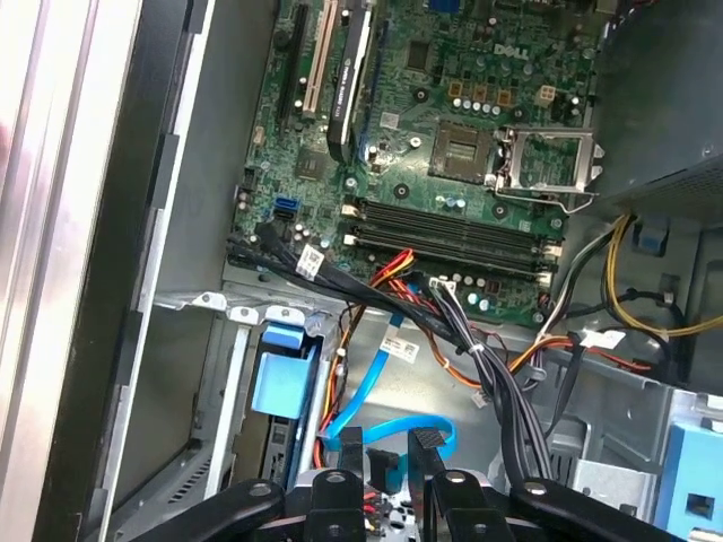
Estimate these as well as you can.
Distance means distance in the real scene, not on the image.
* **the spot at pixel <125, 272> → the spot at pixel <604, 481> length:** 22 centimeters
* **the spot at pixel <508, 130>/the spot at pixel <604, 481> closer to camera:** The spot at pixel <604, 481>
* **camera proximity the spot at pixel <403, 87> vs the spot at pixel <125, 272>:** The spot at pixel <125, 272>
